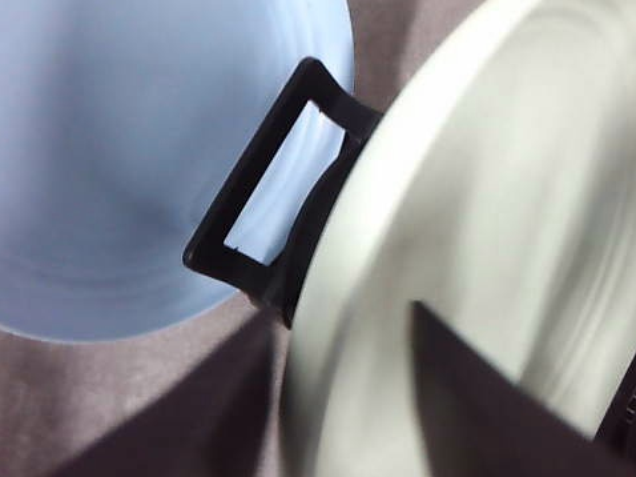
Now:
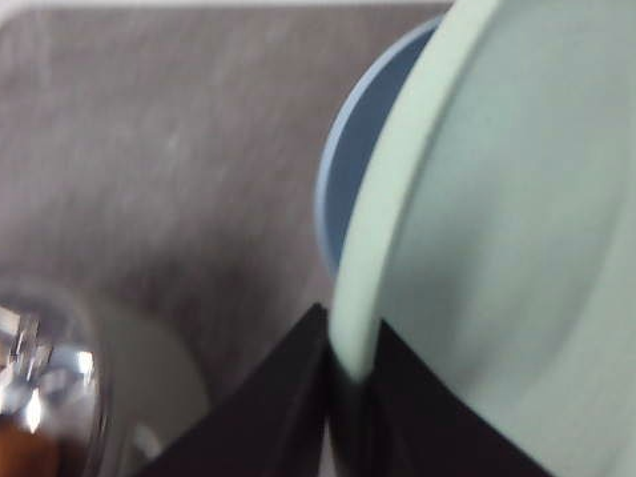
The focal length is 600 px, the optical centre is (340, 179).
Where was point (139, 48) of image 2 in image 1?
out of view
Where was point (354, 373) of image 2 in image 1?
on the gripper
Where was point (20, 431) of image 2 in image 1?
out of view
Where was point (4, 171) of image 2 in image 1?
out of view
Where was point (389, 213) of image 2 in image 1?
moved
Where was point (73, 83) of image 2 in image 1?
out of view
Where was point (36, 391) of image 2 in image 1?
out of view
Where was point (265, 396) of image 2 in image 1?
on the gripper
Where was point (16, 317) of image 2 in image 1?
out of view
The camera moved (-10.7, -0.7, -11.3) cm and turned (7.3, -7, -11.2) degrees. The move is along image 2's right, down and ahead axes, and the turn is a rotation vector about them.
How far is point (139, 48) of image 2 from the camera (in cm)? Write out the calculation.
Same point in image 1: out of view, so can't triangulate
Depth ≈ 73.6 cm
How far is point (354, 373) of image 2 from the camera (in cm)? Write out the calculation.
Same point in image 1: it moves with the camera, so can't triangulate
Depth ≈ 9.8 cm
